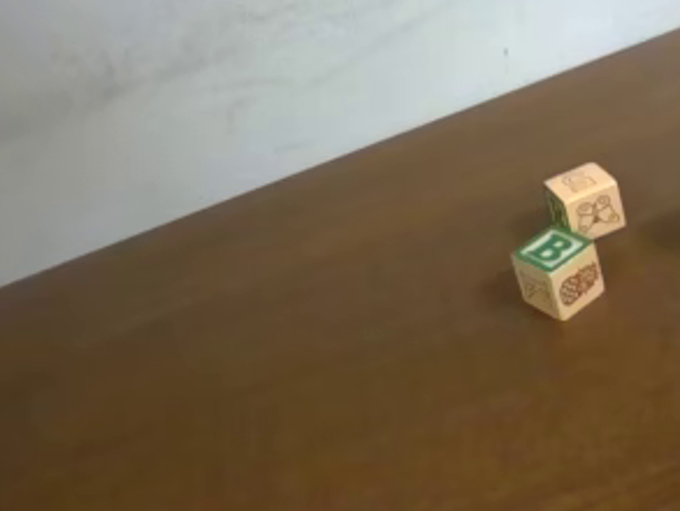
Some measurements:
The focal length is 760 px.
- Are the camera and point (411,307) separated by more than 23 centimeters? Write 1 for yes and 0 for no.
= 1
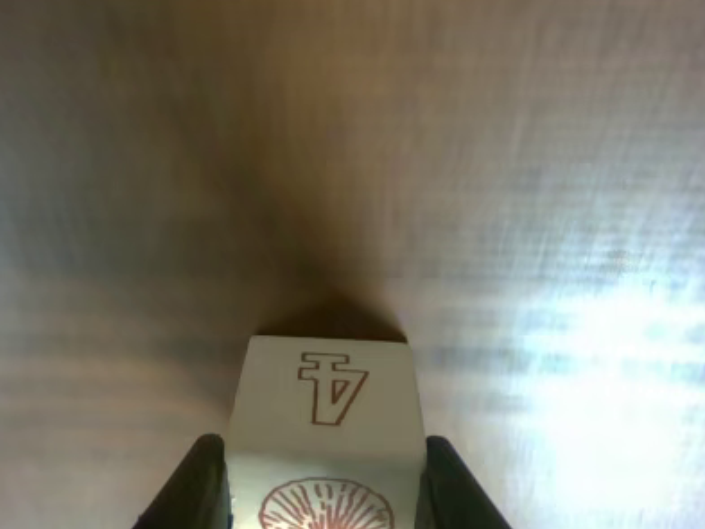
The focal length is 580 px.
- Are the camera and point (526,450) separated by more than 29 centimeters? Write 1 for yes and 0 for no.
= 0
